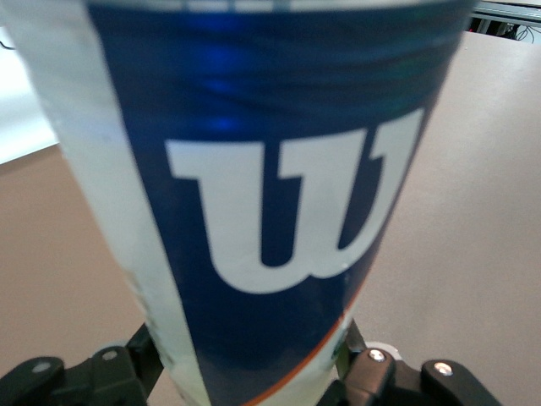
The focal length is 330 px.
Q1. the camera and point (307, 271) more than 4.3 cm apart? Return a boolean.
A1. true

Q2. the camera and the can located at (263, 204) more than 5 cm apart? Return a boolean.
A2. true

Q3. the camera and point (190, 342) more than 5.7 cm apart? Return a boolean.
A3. true

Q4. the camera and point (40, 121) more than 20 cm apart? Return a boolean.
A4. true

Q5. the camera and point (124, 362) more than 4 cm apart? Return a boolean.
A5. true

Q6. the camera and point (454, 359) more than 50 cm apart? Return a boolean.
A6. false

